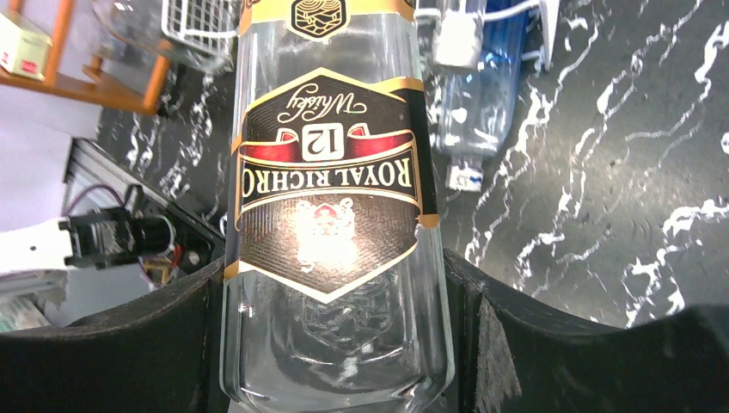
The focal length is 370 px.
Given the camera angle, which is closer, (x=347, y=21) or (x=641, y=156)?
(x=347, y=21)

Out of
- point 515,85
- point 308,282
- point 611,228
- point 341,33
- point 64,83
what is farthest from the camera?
point 64,83

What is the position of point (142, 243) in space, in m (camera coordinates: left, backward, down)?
(0.323, -0.536, 0.049)

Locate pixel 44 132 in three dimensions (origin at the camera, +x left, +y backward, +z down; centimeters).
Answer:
(59.2, -67.9, -14.4)

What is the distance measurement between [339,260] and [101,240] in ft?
1.677

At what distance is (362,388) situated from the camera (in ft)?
0.299

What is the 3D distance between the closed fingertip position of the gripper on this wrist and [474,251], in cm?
28.4

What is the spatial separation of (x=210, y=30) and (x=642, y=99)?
1.507ft

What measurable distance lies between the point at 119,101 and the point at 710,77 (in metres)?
0.708

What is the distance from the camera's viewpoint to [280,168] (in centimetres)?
10.7

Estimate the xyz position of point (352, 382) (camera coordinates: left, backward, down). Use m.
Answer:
(0.003, -0.091, 0.042)

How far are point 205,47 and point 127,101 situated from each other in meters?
0.225

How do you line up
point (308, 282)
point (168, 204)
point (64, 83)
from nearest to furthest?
point (308, 282) < point (64, 83) < point (168, 204)

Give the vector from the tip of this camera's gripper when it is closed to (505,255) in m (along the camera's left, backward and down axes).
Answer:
(-0.155, -0.239, 0.030)

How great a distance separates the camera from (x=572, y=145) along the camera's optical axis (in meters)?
0.358

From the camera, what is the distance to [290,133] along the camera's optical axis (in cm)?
11.0

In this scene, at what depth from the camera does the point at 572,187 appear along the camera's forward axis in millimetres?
359

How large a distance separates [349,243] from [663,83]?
0.370 metres

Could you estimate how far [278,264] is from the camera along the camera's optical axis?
10.0cm

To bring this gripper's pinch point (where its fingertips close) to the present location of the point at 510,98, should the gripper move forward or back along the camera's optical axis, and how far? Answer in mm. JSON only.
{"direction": "forward", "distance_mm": 177}

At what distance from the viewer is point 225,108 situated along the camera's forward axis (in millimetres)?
554

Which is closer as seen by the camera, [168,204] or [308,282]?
[308,282]

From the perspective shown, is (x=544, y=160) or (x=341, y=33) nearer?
(x=341, y=33)

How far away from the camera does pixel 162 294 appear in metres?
0.092

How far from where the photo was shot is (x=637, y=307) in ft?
1.112

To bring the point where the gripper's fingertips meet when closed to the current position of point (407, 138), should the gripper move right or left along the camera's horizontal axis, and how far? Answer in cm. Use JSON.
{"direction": "right", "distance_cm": 2.0}

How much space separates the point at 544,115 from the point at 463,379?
334mm
